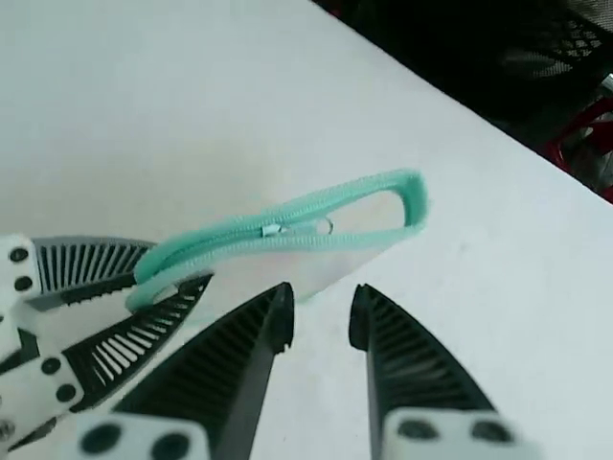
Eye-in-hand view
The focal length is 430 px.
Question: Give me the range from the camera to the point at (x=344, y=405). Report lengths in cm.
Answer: about 34.5 cm

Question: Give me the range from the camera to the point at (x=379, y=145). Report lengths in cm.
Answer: about 43.5 cm

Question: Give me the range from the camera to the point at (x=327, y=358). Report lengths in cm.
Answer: about 35.5 cm

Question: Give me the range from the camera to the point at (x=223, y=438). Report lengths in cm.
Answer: about 7.9 cm

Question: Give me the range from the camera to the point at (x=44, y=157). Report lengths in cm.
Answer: about 36.4 cm

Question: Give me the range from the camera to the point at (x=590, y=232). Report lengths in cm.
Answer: about 45.2 cm

